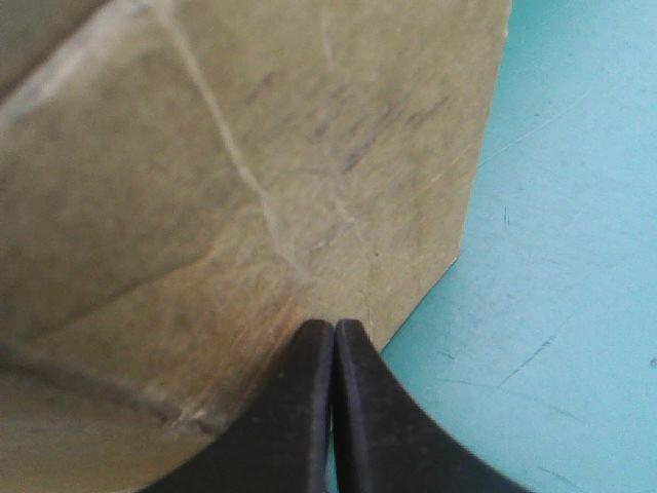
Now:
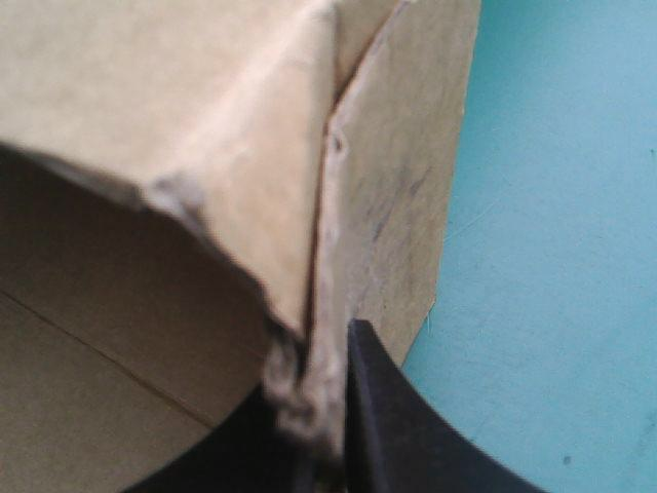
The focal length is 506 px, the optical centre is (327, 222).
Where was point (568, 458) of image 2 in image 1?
[652, 367]
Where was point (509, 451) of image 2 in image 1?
[587, 357]
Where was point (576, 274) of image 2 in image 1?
out of view
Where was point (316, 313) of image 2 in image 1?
moved
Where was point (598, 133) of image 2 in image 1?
out of view
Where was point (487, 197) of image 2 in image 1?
[576, 91]
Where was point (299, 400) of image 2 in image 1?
moved
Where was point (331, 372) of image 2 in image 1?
moved
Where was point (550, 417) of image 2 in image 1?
[635, 325]
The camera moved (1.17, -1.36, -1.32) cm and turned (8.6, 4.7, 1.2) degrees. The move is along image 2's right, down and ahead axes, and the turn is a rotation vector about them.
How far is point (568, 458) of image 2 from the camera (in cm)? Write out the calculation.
Same point in image 1: (652, 367)
Lens distortion: small
Corrected for the turn = (652, 367) rotated by (-8.6, -4.7, -1.2) degrees = (615, 437)
Disparity in x = 615 - 568 = 47 px
Pixels from centre = 615 - 327 = 288 px
Depth = (focal length * move right - pixels from centre * move ahead) / disparity = (506 * 1.17 - 288 * (-1.32)) / 47 = (592.02 - (-380.16)) / 47 = 972.18 / 47 = 20.7 cm
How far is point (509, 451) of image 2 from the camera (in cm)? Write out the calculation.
Same point in image 1: (587, 357)
Lens distortion: small
Corrected for the turn = (587, 357) rotated by (-8.6, -4.7, -1.2) degrees = (552, 430)
Disparity in x = 552 - 509 = 43 px
Pixels from centre = 552 - 327 = 225 px
Depth = (focal length * move right - pixels from centre * move ahead) / disparity = (506 * 1.17 - 225 * (-1.32)) / 43 = (592.02 - (-297)) / 43 = 889.02 / 43 = 20.7 cm
